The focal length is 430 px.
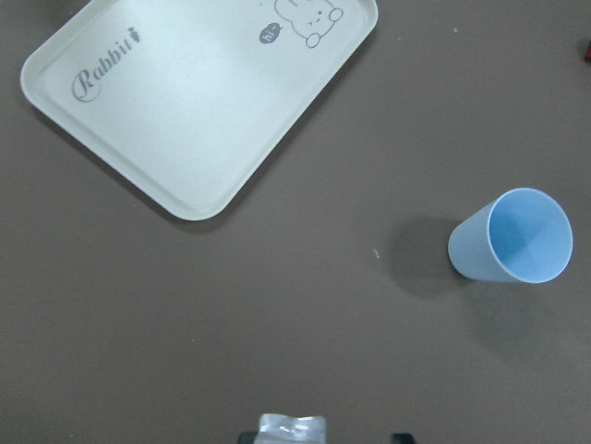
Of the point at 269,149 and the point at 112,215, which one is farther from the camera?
the point at 269,149

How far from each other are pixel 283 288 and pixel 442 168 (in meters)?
0.20

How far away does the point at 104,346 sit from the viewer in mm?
353

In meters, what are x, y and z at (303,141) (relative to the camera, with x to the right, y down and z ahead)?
(0.007, -0.080, 0.419)

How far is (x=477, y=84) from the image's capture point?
0.47 meters

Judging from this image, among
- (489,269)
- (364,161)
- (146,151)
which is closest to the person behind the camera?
(489,269)

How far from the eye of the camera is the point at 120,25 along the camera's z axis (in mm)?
411

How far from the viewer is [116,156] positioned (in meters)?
0.38

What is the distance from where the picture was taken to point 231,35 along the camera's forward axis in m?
0.43

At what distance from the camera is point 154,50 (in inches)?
16.21

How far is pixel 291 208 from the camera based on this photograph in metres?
0.40

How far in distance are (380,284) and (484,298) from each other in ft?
0.34

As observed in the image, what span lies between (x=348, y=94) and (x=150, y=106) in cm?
19.4

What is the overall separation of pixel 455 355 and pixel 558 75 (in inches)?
13.35

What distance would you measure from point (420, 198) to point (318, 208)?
0.10 m

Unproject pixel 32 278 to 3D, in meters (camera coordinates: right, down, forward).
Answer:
(-0.218, 0.045, 0.354)

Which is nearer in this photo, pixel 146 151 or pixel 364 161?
pixel 146 151

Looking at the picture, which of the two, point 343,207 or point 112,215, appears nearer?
point 112,215

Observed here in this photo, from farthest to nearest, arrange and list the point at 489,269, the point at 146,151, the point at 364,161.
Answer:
1. the point at 364,161
2. the point at 146,151
3. the point at 489,269

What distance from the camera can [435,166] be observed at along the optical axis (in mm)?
437

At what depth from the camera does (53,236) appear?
0.36 m

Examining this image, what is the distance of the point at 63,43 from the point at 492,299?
18.57 inches

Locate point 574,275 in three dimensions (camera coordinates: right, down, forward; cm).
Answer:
(28.5, 5.2, 43.7)
